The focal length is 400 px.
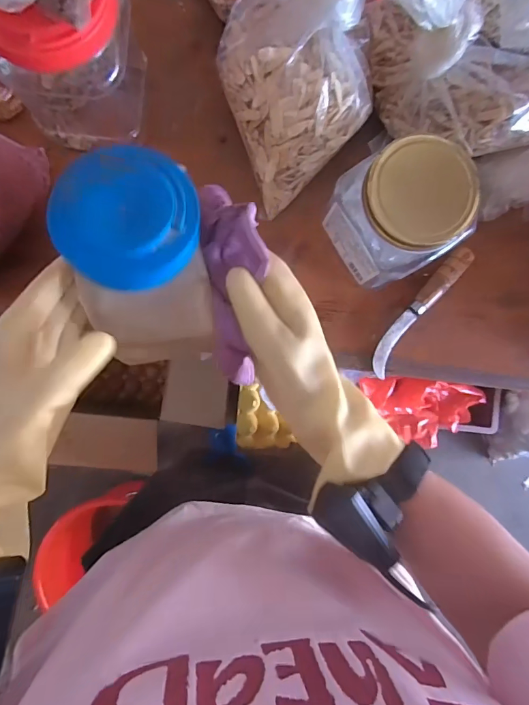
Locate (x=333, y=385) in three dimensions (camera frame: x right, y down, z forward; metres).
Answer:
(0.050, 0.024, 0.289)

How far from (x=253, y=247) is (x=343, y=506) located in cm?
20.1

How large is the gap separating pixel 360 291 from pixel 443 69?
0.748 ft

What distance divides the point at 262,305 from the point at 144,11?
1.404 ft

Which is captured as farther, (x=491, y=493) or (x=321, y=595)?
(x=491, y=493)

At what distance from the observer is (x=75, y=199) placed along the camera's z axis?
10.55 inches

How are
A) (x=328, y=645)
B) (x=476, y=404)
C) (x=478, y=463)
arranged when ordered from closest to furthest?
(x=328, y=645)
(x=476, y=404)
(x=478, y=463)

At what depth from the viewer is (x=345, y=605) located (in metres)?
0.277

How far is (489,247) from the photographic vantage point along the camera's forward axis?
512mm

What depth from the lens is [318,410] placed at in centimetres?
29.1

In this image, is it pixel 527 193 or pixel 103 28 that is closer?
pixel 103 28

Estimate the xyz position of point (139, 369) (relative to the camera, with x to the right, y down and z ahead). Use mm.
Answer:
(-354, 49, 1125)

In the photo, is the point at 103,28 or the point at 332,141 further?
the point at 332,141

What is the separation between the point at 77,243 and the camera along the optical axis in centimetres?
26.6

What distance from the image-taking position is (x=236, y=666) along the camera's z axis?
0.207m

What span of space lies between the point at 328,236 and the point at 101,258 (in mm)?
277

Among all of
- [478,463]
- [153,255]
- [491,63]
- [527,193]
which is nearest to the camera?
[153,255]

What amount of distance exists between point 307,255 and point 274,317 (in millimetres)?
205

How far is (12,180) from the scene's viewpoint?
397 mm

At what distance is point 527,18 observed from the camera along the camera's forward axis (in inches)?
14.89

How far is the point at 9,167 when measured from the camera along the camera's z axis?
0.395 metres

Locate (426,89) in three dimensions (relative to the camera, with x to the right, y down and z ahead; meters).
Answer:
(0.168, -0.272, 0.412)

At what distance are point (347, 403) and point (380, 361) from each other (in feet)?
0.640
